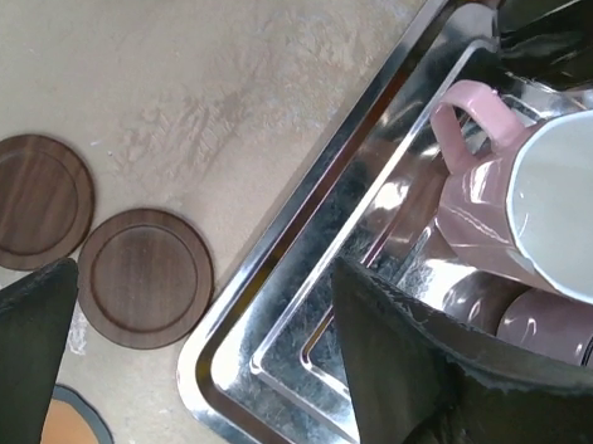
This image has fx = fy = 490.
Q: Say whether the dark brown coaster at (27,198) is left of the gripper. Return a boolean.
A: True
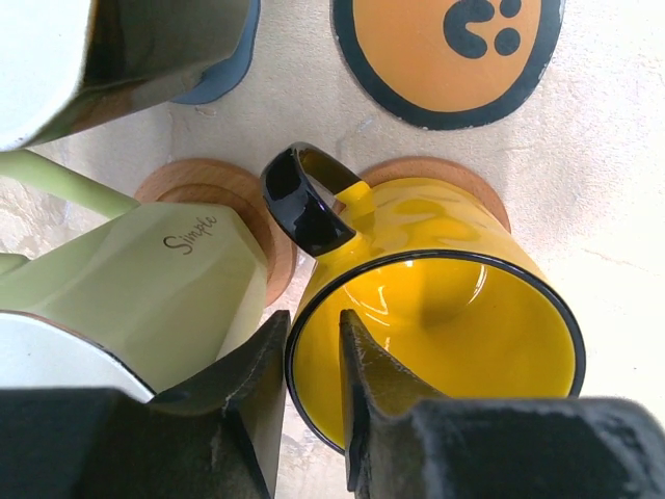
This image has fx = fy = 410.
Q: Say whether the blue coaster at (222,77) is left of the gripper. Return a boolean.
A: True
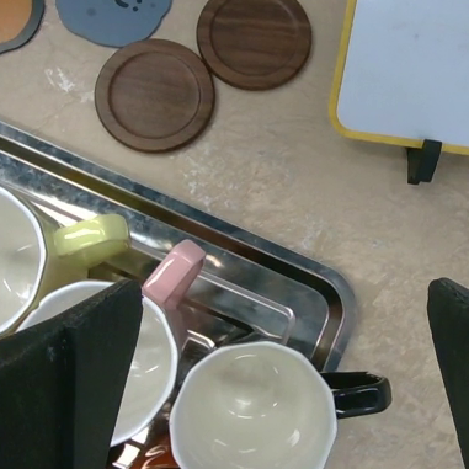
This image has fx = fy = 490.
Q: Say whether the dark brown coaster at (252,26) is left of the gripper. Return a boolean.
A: True
